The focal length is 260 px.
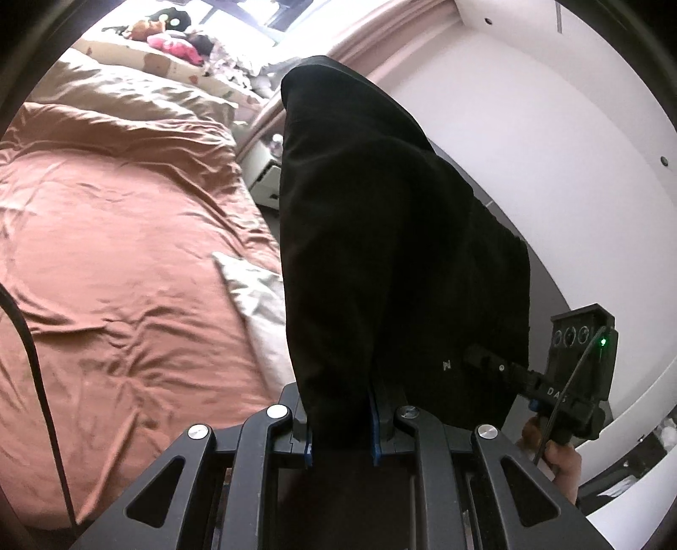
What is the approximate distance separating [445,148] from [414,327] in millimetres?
1518

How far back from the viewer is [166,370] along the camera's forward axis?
1.131 feet

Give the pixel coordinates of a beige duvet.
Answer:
(127, 97)

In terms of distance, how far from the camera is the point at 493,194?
3.712 feet

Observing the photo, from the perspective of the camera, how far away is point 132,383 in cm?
28.4

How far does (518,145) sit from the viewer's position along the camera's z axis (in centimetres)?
102.2

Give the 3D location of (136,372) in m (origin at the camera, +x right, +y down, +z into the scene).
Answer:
(-0.314, 0.126, 0.300)

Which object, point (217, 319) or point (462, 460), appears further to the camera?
point (217, 319)

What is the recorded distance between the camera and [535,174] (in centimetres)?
99.1

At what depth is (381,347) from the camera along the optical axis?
118 mm

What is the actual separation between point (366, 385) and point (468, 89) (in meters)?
1.850

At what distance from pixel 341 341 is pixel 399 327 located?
1.84 inches

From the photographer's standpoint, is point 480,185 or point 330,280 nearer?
point 330,280

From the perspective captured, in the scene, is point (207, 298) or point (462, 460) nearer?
point (462, 460)

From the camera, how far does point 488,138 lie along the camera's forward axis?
3.648 feet

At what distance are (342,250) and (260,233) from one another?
2.444 feet

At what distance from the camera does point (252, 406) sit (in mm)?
422

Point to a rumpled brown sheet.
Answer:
(106, 262)

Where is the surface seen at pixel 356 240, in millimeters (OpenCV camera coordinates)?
(6, -18, 92)

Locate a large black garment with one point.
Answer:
[381,237]
